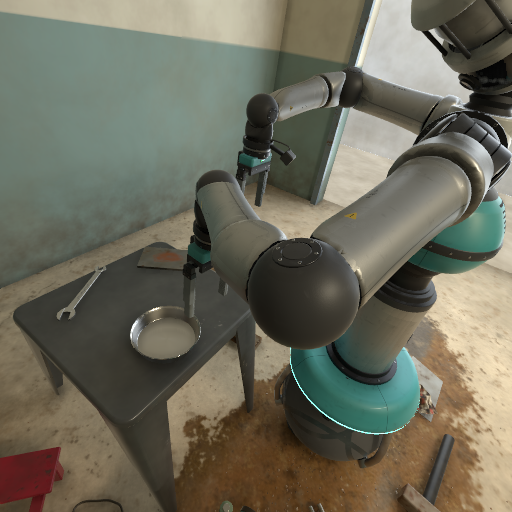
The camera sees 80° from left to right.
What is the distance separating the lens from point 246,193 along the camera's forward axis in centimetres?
252.3

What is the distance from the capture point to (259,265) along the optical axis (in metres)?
0.235

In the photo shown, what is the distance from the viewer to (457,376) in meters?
1.312

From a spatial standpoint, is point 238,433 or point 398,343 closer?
point 398,343

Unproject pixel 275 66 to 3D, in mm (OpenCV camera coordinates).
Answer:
(145, -1412, 2255)

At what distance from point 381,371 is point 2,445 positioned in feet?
3.560

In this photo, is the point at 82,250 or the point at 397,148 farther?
the point at 397,148

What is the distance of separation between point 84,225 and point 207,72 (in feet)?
3.630

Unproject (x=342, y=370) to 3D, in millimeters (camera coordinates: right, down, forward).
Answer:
(219, 291, 768)

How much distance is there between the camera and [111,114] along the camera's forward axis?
1.404 metres

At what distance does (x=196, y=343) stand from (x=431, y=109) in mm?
731

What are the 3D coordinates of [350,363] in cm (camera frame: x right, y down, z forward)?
(23.9, 27.2, 76.6)

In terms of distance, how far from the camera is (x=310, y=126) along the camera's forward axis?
2.316m

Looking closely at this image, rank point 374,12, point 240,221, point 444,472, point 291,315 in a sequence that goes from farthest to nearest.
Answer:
point 374,12
point 444,472
point 240,221
point 291,315

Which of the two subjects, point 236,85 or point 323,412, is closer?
point 323,412

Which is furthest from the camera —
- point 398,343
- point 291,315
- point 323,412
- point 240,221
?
point 323,412

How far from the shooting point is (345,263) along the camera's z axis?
0.226m

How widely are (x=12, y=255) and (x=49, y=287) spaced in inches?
7.80

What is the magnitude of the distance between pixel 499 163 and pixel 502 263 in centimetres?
240.1

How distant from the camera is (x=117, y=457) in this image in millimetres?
892

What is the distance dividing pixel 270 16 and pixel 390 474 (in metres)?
2.504

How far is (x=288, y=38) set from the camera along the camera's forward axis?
2146mm

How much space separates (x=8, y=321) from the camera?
120.9 cm
